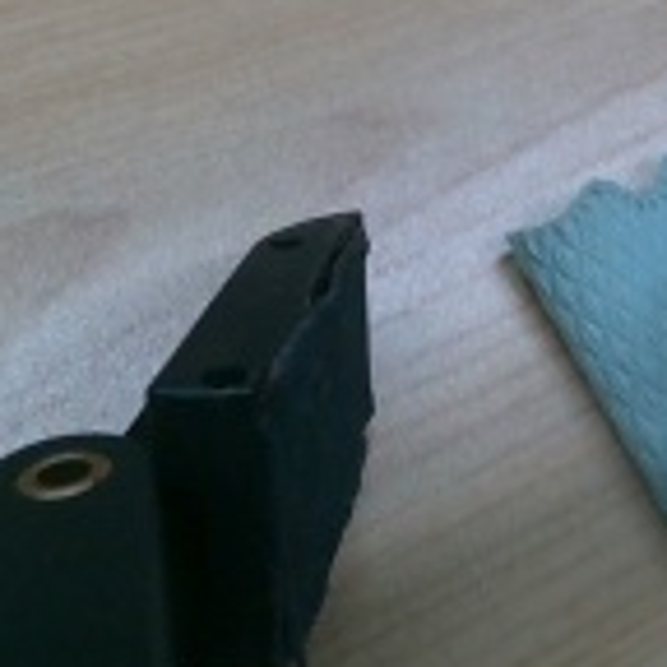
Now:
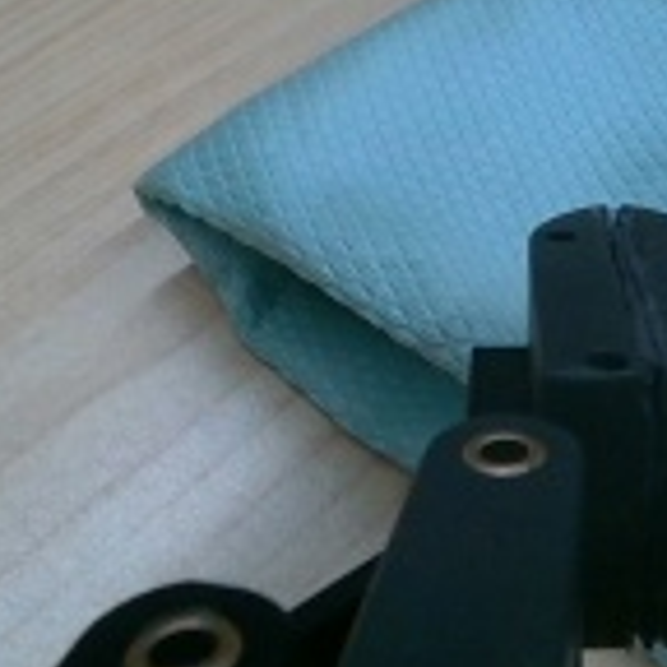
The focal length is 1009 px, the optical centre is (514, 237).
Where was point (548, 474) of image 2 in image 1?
on the gripper
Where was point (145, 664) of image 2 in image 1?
on the gripper
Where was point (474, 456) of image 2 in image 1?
on the gripper
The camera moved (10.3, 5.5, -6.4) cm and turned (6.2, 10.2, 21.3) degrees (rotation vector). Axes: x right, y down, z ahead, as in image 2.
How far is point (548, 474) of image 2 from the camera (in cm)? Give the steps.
Match in image 1: it moves with the camera, so can't triangulate
Estimated depth ≈ 7.0 cm
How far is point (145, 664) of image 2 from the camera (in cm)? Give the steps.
Match in image 1: it moves with the camera, so can't triangulate
Estimated depth ≈ 5.7 cm
